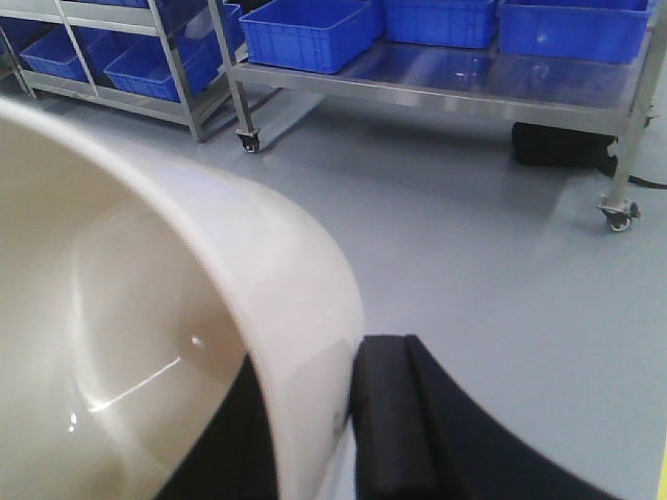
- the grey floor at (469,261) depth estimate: 1.55 meters
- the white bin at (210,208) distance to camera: 0.11 meters
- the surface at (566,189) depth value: 1.74 meters
